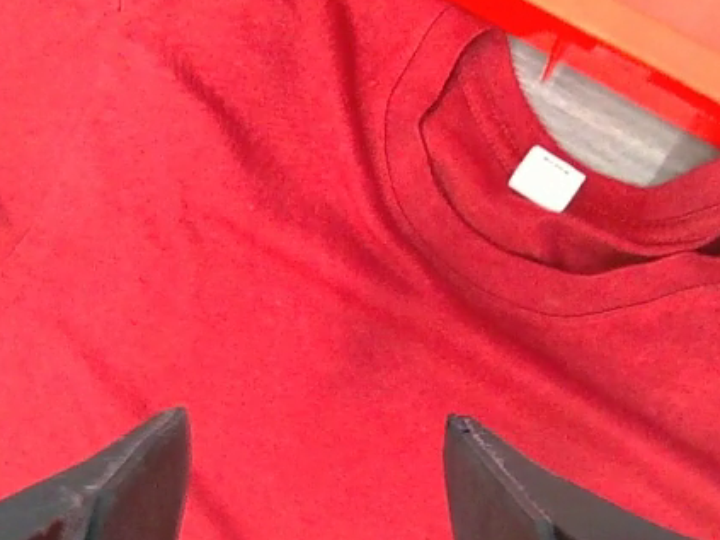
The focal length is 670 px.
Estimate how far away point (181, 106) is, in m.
0.31
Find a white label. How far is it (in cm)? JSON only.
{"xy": [543, 178], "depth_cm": 28.1}
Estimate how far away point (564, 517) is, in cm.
9.0
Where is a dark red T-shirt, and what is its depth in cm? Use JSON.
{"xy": [213, 191], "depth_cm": 30.9}
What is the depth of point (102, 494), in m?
0.10
